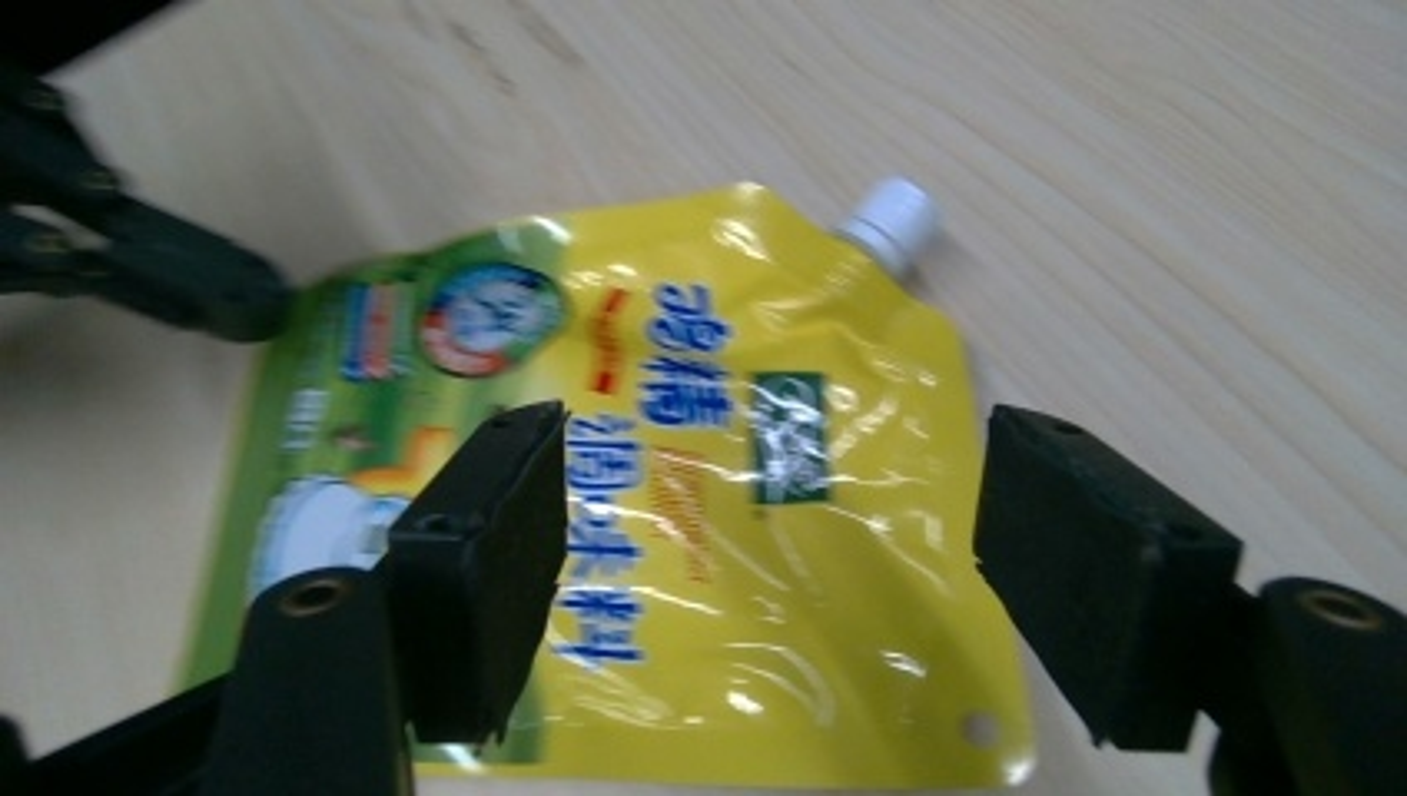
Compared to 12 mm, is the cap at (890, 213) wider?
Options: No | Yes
Yes

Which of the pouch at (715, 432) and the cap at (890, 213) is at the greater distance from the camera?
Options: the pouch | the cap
the cap

